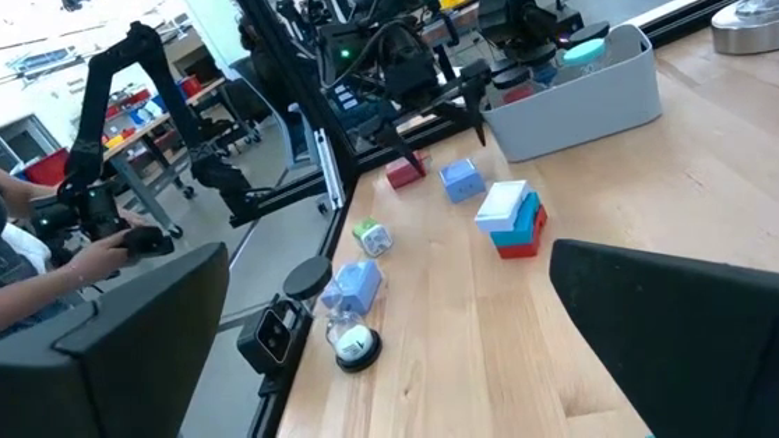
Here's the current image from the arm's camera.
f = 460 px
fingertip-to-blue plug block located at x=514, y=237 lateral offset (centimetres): right 14
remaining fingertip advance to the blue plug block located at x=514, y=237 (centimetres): 28
